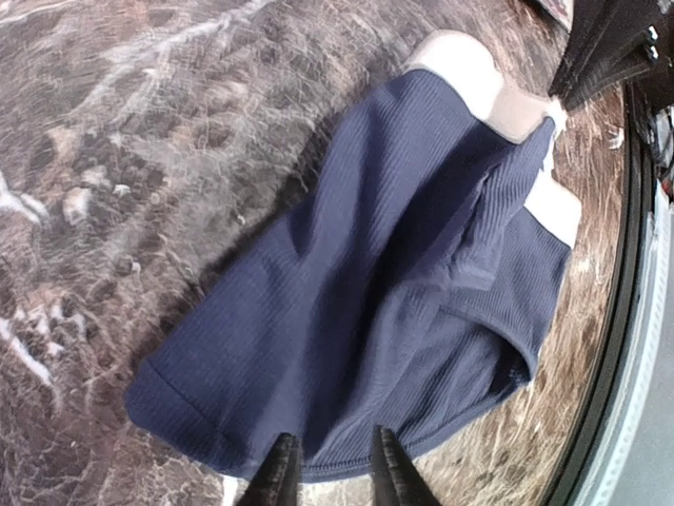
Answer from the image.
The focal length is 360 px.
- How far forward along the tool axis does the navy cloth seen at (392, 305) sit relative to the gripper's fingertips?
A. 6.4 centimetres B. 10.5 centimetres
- A.
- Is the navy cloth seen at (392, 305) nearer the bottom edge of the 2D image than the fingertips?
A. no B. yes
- A.
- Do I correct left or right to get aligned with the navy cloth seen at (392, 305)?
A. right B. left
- A.
